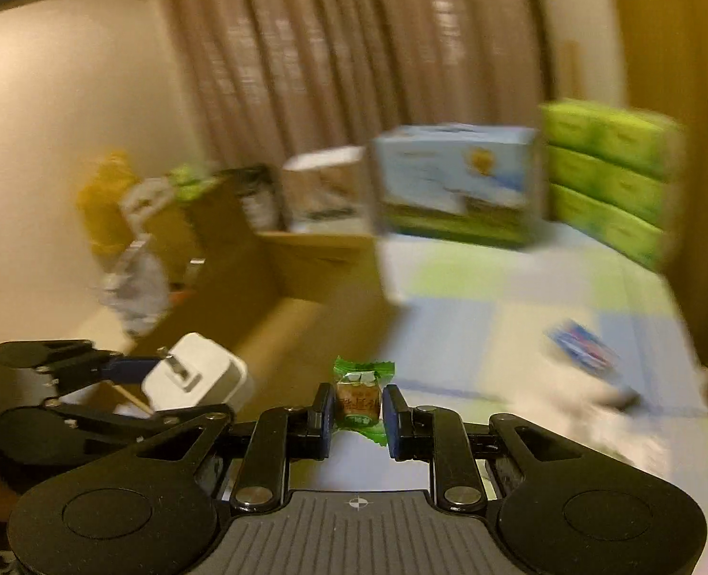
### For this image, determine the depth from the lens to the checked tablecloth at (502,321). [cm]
Somewhere near 46.5cm.

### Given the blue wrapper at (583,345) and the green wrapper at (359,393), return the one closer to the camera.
It's the green wrapper.

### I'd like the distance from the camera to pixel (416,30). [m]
Close to 1.168m.

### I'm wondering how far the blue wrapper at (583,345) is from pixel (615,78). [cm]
About 52.3cm, straight-line.

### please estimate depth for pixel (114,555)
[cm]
It's about 3.3cm away.

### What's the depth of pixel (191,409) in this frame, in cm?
Estimated at 18.1cm.

